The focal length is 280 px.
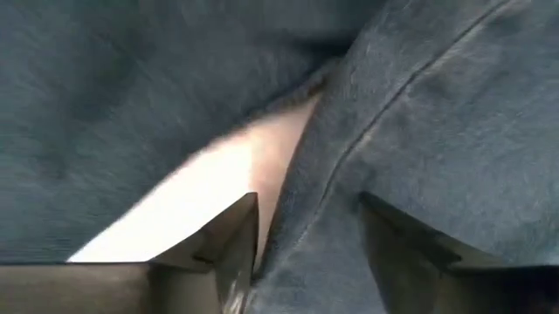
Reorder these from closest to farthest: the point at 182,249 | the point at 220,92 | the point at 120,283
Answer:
the point at 120,283 → the point at 182,249 → the point at 220,92

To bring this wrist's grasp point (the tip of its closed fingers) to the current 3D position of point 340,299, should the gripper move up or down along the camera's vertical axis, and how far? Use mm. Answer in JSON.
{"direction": "down", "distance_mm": 42}

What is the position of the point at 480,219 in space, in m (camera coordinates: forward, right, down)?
(0.127, 0.091, 0.028)

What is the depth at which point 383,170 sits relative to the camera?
0.368 feet

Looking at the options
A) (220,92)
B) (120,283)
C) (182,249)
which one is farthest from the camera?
(220,92)

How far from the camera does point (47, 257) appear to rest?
4.28 inches

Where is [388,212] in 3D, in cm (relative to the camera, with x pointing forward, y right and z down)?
(8.6, 3.3, 1.7)

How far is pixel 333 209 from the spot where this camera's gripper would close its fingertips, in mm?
10

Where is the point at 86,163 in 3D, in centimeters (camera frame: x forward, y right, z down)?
(10.3, -7.2, 0.2)

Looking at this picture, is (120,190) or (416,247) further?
(120,190)

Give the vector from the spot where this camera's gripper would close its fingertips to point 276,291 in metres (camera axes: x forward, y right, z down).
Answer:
(0.007, -0.012, 0.036)

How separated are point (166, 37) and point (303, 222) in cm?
8.1

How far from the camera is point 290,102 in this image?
0.108 m

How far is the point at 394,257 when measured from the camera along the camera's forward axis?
7.8 centimetres

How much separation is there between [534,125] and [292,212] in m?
0.109

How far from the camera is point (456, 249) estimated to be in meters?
0.064

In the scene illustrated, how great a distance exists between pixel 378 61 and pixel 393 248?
65 mm

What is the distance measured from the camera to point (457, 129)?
0.114 metres

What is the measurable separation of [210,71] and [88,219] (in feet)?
0.243

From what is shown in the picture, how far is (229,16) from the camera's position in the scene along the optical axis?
9.2cm

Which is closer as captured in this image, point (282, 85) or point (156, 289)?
point (156, 289)

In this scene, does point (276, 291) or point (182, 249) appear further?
point (276, 291)

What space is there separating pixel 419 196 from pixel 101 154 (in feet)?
0.416

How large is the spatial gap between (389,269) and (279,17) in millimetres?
87

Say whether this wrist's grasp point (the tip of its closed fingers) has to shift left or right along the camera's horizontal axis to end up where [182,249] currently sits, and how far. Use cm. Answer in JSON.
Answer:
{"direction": "left", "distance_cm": 3.3}

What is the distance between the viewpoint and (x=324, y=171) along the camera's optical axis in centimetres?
10.7

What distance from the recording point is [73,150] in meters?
0.102
